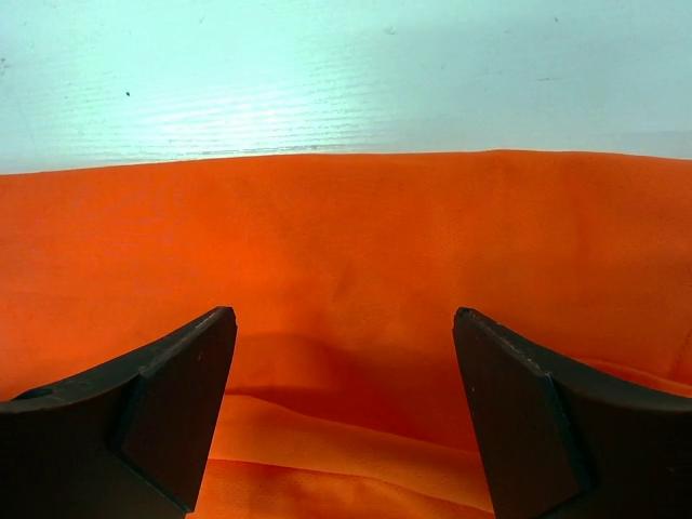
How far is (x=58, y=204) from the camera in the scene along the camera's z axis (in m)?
0.208

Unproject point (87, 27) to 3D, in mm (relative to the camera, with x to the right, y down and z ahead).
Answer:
(-123, -111, 203)

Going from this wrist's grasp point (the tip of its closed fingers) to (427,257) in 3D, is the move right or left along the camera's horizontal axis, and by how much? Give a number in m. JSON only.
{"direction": "right", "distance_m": 0.035}

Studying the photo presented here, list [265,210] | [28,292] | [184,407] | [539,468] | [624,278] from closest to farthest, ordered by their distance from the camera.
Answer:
[539,468] → [184,407] → [624,278] → [265,210] → [28,292]

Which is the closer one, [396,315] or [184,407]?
[184,407]

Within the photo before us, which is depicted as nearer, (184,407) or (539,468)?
(539,468)

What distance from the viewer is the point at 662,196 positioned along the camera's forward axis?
156 mm

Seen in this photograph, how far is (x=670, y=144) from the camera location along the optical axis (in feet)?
0.570

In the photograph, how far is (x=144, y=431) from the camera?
85 mm

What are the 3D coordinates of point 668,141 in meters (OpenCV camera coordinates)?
(0.135, -0.048, 0.174)

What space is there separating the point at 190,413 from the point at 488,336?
0.080 metres

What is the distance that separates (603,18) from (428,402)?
174mm

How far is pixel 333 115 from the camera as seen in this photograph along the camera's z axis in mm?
191

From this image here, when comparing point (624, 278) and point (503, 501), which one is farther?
point (624, 278)

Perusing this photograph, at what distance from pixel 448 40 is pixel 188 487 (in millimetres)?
189

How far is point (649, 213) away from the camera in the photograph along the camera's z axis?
158 millimetres

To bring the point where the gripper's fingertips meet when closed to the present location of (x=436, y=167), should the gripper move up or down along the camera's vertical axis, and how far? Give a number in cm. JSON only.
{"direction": "up", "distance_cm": 5.8}

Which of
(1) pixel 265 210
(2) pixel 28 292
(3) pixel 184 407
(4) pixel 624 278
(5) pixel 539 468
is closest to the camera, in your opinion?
(5) pixel 539 468

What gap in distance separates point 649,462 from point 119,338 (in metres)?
0.216

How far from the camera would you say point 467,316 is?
13.2 cm

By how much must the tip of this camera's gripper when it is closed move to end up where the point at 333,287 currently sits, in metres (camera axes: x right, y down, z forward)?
(-0.004, -0.008, 0.038)

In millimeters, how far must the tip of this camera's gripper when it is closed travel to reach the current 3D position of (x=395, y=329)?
39

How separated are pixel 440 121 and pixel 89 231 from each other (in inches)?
6.88

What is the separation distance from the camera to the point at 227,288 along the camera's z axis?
199mm

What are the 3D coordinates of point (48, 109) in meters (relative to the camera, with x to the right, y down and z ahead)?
(-0.146, -0.074, 0.210)

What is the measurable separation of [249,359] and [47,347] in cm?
10.7

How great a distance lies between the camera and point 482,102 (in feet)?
0.598
